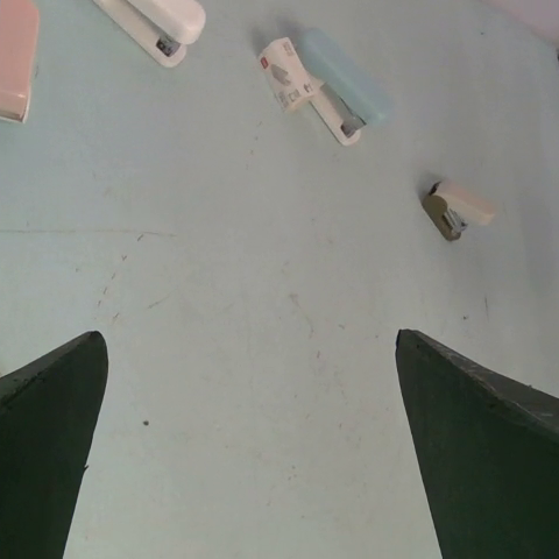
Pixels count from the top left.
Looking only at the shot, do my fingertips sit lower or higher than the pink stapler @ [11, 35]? lower
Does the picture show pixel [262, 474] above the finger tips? no
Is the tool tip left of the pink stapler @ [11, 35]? no
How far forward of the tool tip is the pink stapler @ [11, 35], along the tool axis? 7.8 inches
